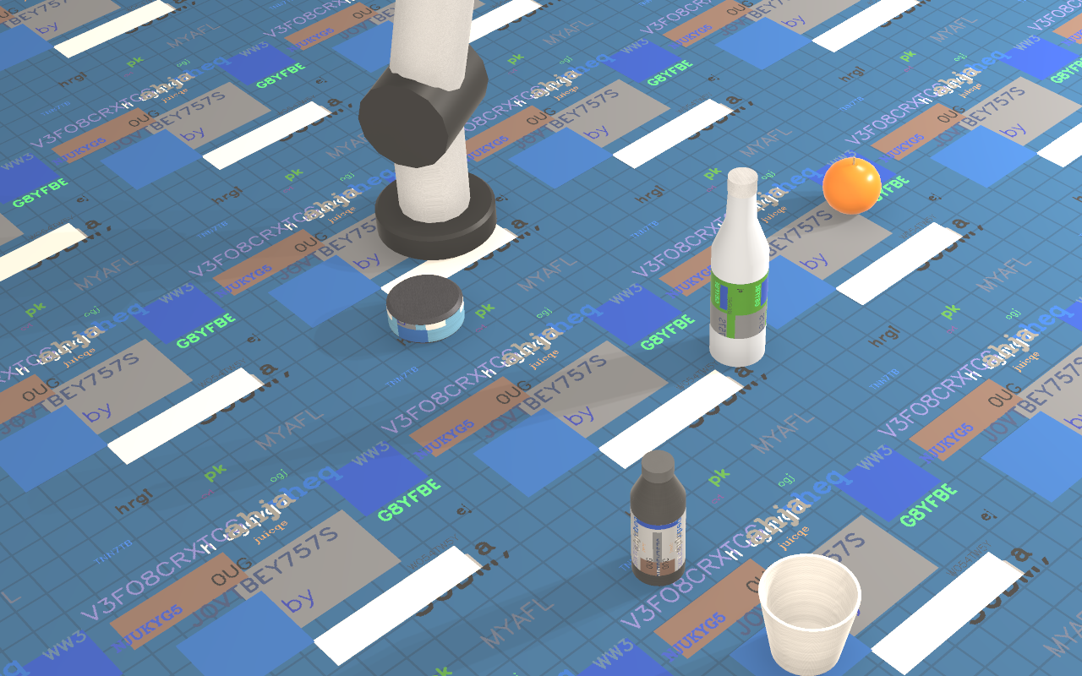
So how much further back is the can located at (425, 308) than the cup located at (808, 605), then in m? No need to be exact.

roughly 0.3 m

So how much further back is point (470, 76) than point (440, 644), then in m? No need to be exact.

roughly 0.3 m

So how much further back is point (402, 289) than the bottle located at (658, 521), then in m? No need to be exact.

roughly 0.4 m

So how much further back is point (431, 223) than point (180, 590), then in m? No need to be exact.

roughly 0.4 m

So how much further back is point (685, 59) than point (749, 211), then in m? No need to be exact.

roughly 0.6 m

